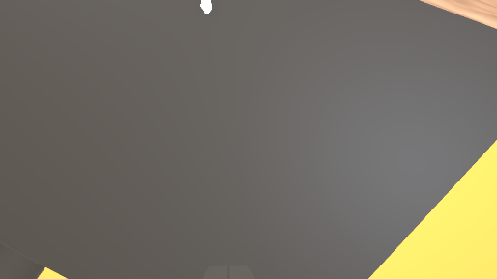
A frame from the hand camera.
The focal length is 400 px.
Is the target, the surface at 206,122, left or right of where the fingers are? Left.
Q: lateral offset of the surface at 213,72 from the end effector's fingertips. Roughly is fine. Left by 1 centimetre.
Is the surface at 206,122 beyond where the jaws end up after a 18 centimetres advance along their pointing direction? (Y/N) Y.
Along the approach direction, how far must the gripper still advance to reach the surface at 213,72? Roughly is fine. 23 centimetres.
What vertical correction in the tool frame aligns the tool tip with the surface at 213,72? Roughly is fine. Up by 5 centimetres.
